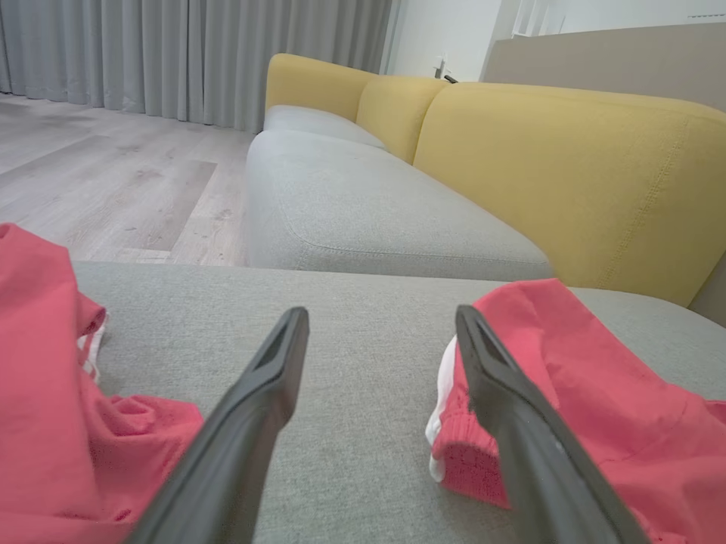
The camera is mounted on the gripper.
distance camera to the spot at pixel (x=309, y=18) (feet) ... 10
more distant: the spot at pixel (x=243, y=453) or the spot at pixel (x=25, y=141) ... spot at pixel (x=25, y=141)
the spot at pixel (x=96, y=140) camera distance (feet) ... 7
the spot at pixel (x=0, y=78) distance from the spot at pixel (x=25, y=141) (feet) ... 5
the spot at pixel (x=205, y=455) distance from the spot at pixel (x=309, y=18) (feet) ... 12
the spot at pixel (x=702, y=58) distance to camera (feet) ... 3
the spot at pixel (x=0, y=78) depth estimate (feet) ... 9
